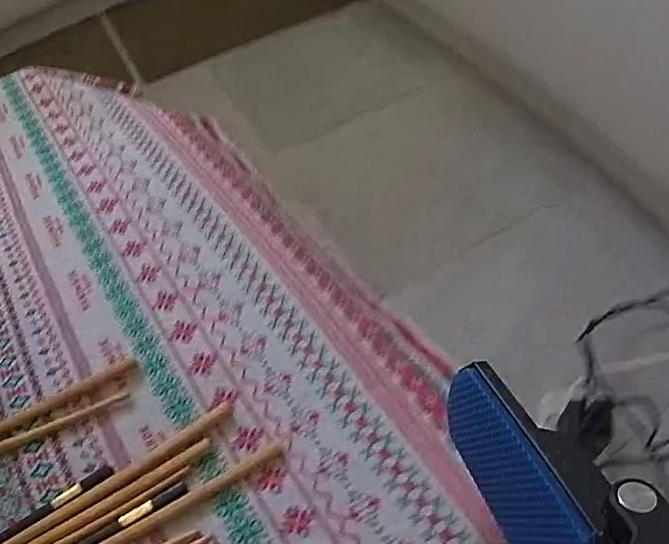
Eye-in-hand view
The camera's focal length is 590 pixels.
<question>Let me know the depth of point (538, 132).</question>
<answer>0.82 m from the camera.</answer>
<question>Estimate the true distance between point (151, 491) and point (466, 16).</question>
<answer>Around 0.76 m.</answer>
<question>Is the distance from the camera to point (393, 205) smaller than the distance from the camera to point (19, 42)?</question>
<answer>Yes.</answer>
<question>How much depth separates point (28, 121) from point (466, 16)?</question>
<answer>It's 0.28 m farther away.</answer>
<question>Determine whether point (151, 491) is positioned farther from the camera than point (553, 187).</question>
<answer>No.</answer>
